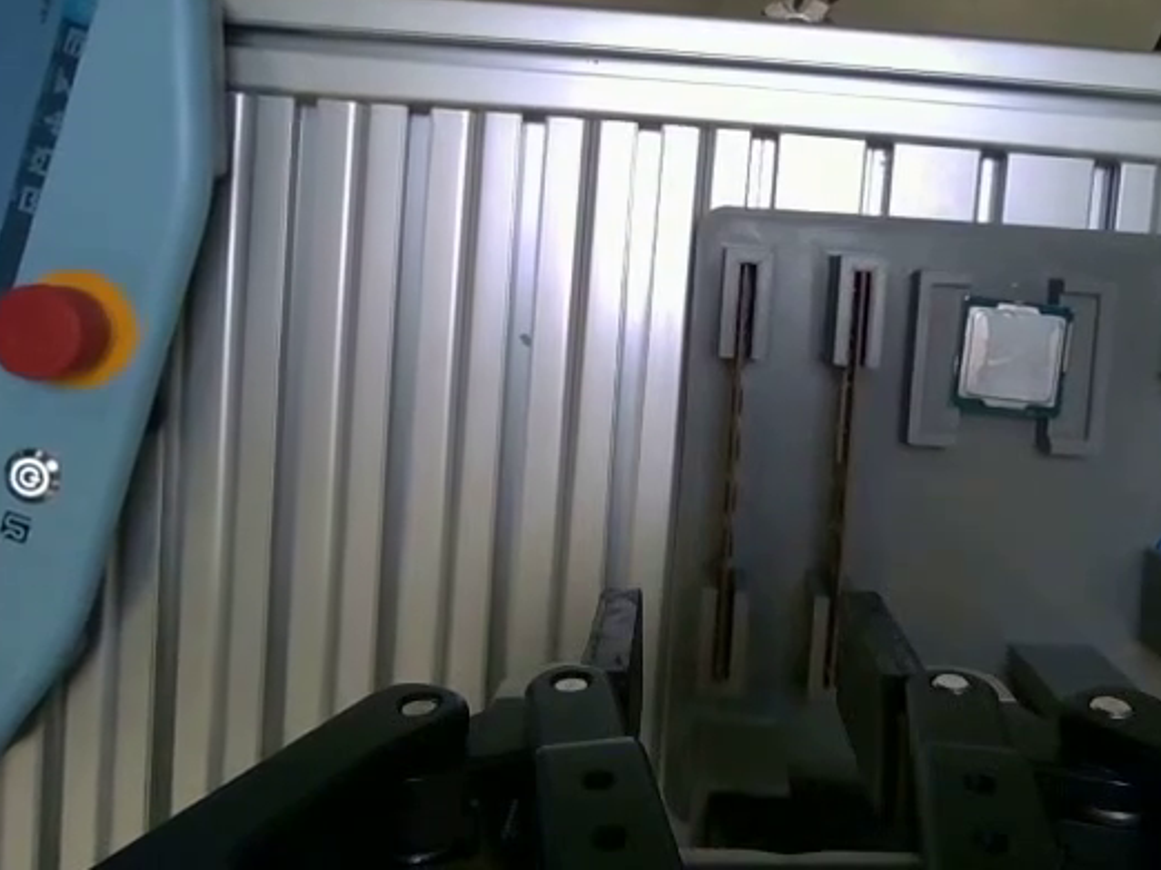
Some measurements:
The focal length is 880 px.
Which way should a virtual pan shift the view, right or left, so that the processor chip at (1013, 341) drifts toward the centre?
right
If the camera image were flipped horizontally, on which side of the processor chip at (1013, 341) would the red button at (47, 334) appear, left or right?
right
Rotating the image by a half turn, which half holds the grey parts tray at (1001, 530), right or left?
left
